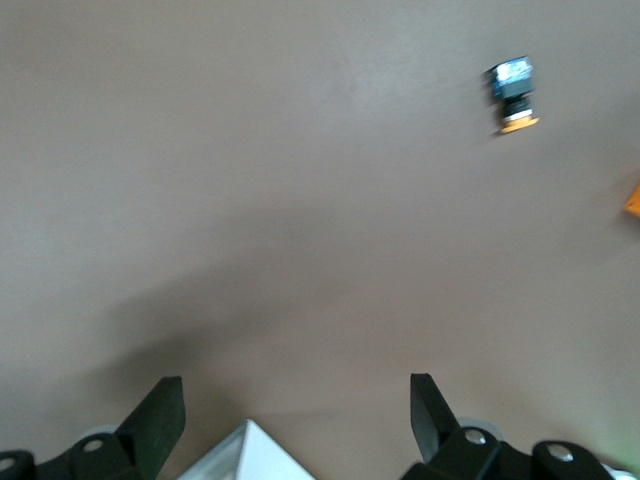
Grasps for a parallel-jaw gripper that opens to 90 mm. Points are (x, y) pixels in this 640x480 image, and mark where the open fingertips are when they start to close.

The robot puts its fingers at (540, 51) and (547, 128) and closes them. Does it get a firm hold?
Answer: No

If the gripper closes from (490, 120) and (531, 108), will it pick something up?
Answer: Yes

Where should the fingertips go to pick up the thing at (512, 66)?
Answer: [[480, 109], [538, 84]]

